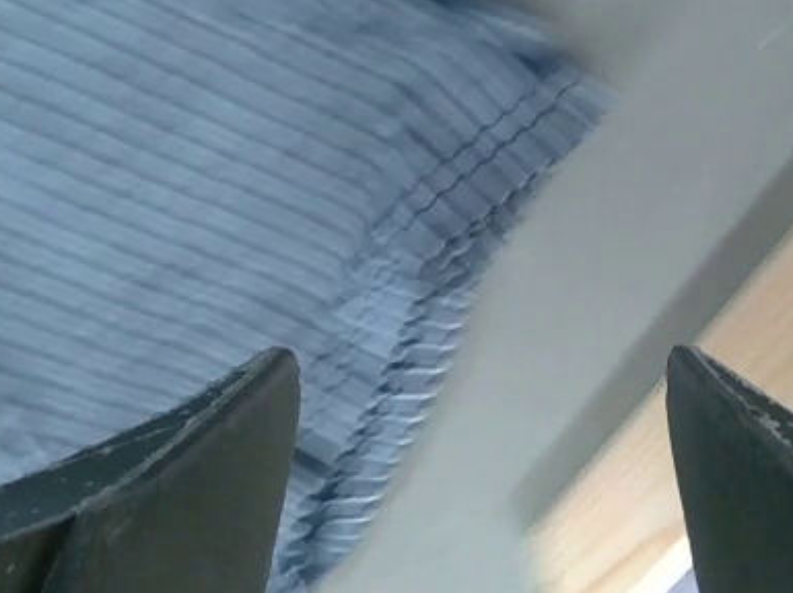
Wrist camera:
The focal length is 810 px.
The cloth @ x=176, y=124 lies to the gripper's left.
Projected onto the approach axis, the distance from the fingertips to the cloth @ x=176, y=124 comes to 5.9 centimeters.
